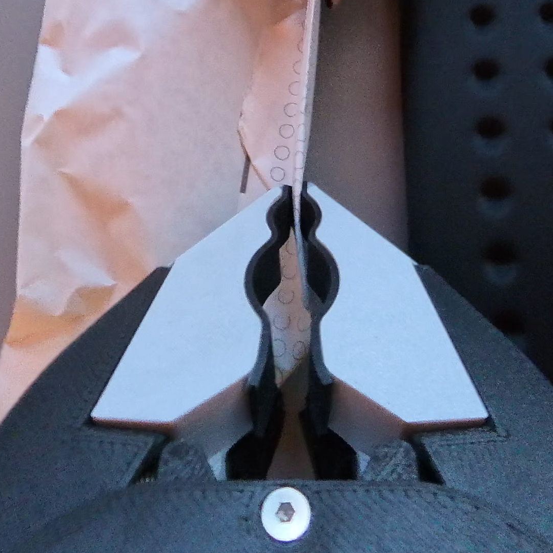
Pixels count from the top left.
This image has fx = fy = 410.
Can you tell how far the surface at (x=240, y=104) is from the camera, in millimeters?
151 mm
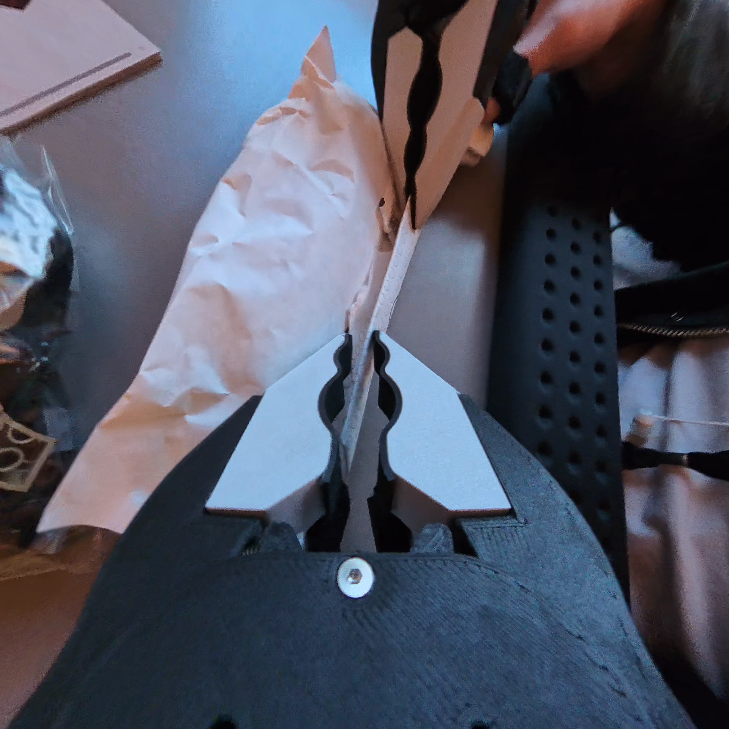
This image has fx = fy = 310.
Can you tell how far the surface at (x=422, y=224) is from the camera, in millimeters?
188 mm
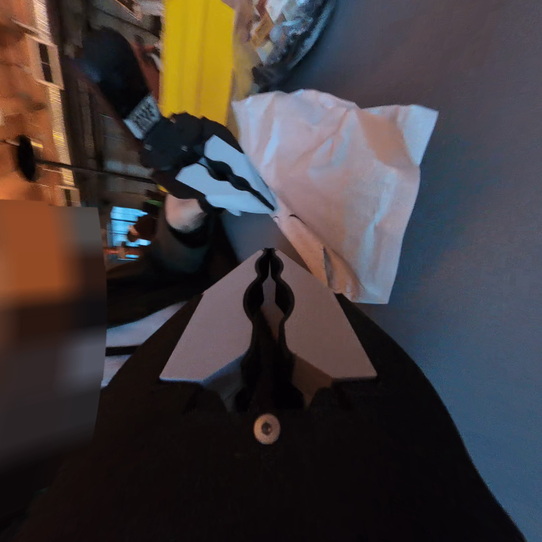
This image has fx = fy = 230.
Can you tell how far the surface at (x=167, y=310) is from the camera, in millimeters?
386 mm
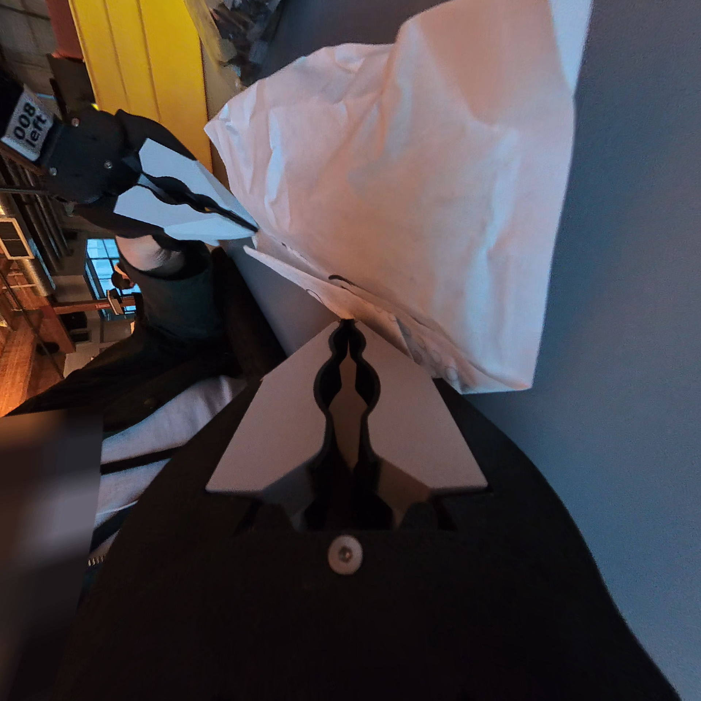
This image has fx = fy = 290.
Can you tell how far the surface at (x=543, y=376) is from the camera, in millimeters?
81 mm
